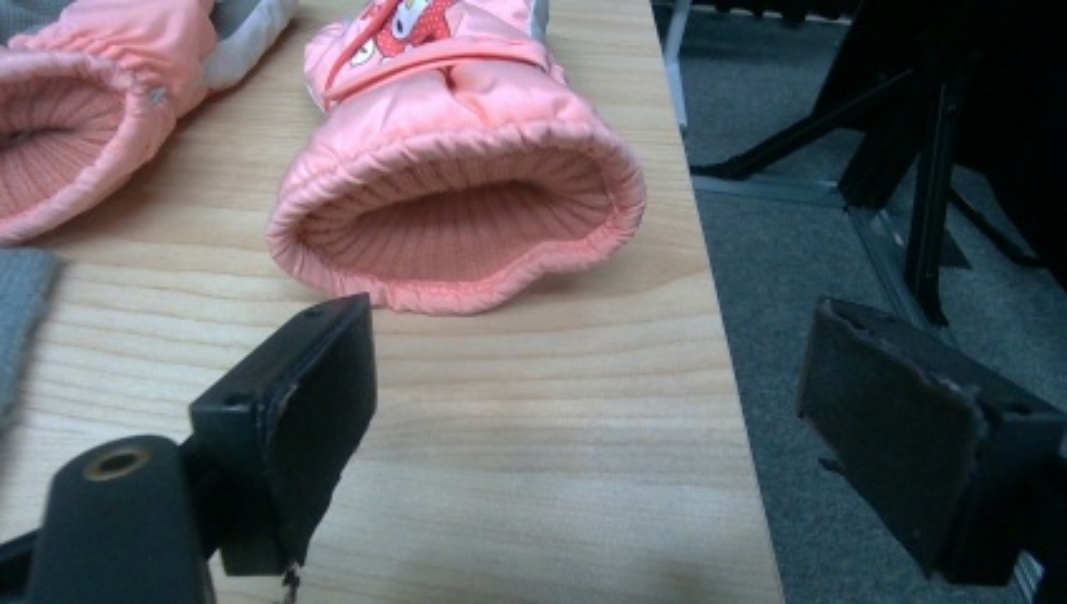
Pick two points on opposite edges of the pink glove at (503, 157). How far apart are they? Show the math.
Real size ≈ 8.1 cm
Edges: (298, 157), (632, 157)
Apparent size = 632 − 298 = 334 px
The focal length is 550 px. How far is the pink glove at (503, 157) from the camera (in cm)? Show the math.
Distance = focal length × real size / apparent size = 550 × 8.1 / 334 = 13.3 cm
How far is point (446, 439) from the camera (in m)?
0.139
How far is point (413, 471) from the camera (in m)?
0.132
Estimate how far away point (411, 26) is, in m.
0.188
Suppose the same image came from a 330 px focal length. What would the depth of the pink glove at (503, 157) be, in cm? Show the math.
Distance = focal length × real size / apparent size = 330 × 8.1 / 334 = 8.0 cm
